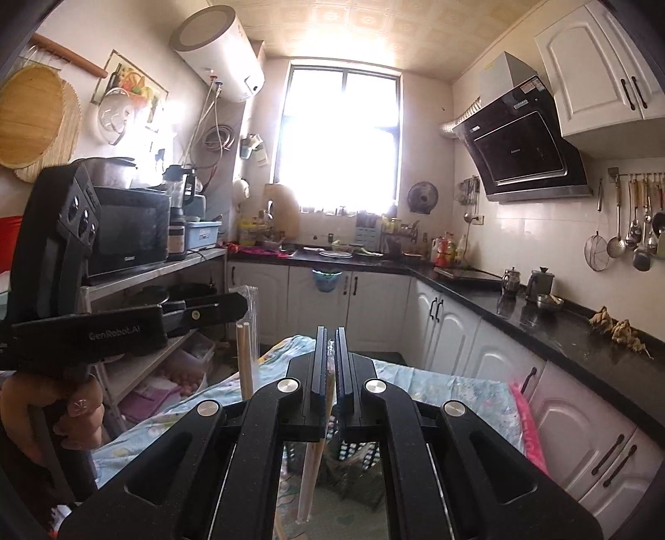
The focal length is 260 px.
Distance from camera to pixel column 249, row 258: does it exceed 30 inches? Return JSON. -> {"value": true}
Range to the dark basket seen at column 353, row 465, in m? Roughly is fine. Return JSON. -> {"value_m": 0.27}
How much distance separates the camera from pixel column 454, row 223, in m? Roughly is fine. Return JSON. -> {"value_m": 2.08}
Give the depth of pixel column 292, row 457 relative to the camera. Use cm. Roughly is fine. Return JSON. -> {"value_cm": 33}
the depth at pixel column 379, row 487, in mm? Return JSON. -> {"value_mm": 255}
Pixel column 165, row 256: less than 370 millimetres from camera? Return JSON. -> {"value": false}
